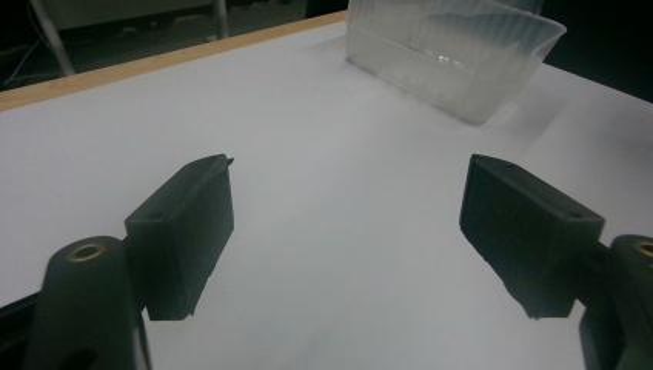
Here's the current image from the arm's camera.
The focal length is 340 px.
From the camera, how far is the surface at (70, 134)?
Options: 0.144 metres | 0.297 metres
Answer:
0.297 metres
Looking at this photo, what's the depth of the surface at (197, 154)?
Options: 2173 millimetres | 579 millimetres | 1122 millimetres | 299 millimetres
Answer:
299 millimetres
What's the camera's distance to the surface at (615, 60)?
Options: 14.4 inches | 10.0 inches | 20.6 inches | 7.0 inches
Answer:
20.6 inches
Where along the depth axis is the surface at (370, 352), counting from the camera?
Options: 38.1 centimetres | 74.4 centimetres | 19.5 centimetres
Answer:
19.5 centimetres
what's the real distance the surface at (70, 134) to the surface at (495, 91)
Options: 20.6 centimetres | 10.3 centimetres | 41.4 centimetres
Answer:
41.4 centimetres
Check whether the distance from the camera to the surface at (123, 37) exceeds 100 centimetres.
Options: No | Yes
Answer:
Yes
